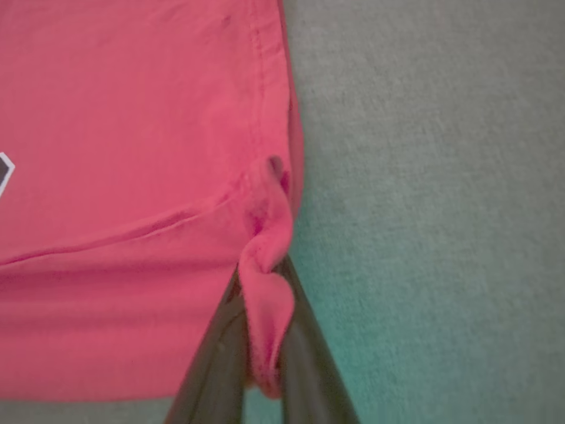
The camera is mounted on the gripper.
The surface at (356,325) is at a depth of 128 mm.
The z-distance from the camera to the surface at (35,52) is 168 mm.
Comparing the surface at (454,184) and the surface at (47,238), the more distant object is the surface at (454,184).
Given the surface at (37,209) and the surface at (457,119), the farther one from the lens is the surface at (457,119).
